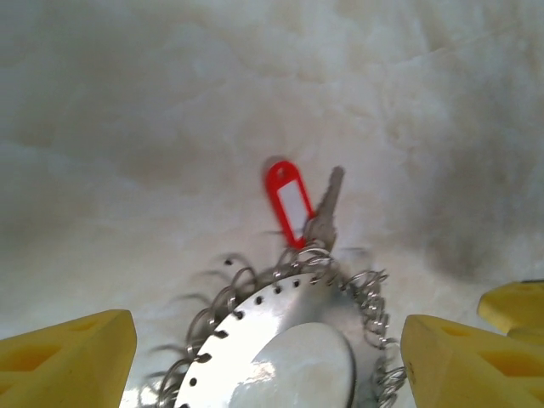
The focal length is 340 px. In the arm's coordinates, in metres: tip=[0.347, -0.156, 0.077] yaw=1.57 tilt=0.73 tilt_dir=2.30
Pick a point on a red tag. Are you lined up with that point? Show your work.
Red tag: at (287, 202)
Spot straight below the gripper: (187, 283)
Gap right in the image ~ 0.053 m
Gap up in the image ~ 0.037 m
Image right, in the arm's axes = (cos(yaw), sin(yaw)) = (cos(1.57), sin(1.57)) = (0.001, 1.000)
Image up, in the arm's axes = (-sin(yaw), cos(yaw)) = (-1.000, 0.001)
Move = gap right * image right + gap up * image up = 0.053 * (0.001, 1.000) + 0.037 * (-1.000, 0.001) = (-0.037, 0.053) m
Target = tip + move = (0.347, -0.156) + (-0.037, 0.053) = (0.310, -0.103) m
Length of the move = sqrt((-0.037)**2 + 0.053**2) = 0.065 m
Lined up (within 0.02 m)? 0.065 >= 0.02, so no
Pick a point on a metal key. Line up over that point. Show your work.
Metal key: at (326, 212)
Spot straight below the gripper: (187, 283)
Gap right in the image ~ 0.080 m
Gap up in the image ~ 0.032 m
Image right, in the arm's axes = (cos(yaw), sin(yaw)) = (cos(1.57), sin(1.57)) = (0.001, 1.000)
Image up, in the arm's axes = (-sin(yaw), cos(yaw)) = (-1.000, 0.001)
Move = gap right * image right + gap up * image up = 0.080 * (0.001, 1.000) + 0.032 * (-1.000, 0.001) = (-0.032, 0.080) m
Target = tip + move = (0.347, -0.156) + (-0.032, 0.080) = (0.315, -0.076) m
Length of the move = sqrt((-0.032)**2 + 0.080**2) = 0.086 m
Lined up already (within 0.02 m)? 0.086 >= 0.02, so no
